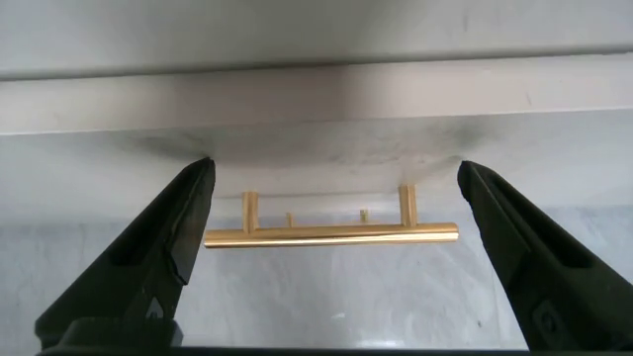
Tell me how far into the scene pixel column 391, row 254 sits, measured from the camera. Answer in a sentence.
The distance from the camera to pixel column 391, row 254 comes out to 0.64 m.
how far away is pixel column 228, row 282 from the camera in this shot
Answer in a sentence.
The estimated depth of pixel column 228, row 282 from the camera is 0.66 m.
Straight-line distance, pixel column 364, row 334 to pixel column 391, row 254? Answer in a sentence.
The segment joining pixel column 364, row 334 and pixel column 391, row 254 has a length of 0.16 m.
Could you estimate how far pixel column 316, row 325 is from the camera? Answer in a sentence.
Along the camera's viewing axis, pixel column 316, row 325 is 0.64 m out.
Pixel column 305, row 296 is how far from pixel column 36, row 285? Answer in a sentence.
The distance from pixel column 36, row 285 to pixel column 305, row 296 is 0.57 m.
Compute the depth of pixel column 19, row 294 in camera coordinates. Answer in a sentence.
The depth of pixel column 19, row 294 is 0.68 m.
What is the Euclidean distance between pixel column 228, row 282 and pixel column 19, row 294? Answer in a sentence.
The vector from pixel column 228, row 282 to pixel column 19, row 294 has a length of 0.45 m.
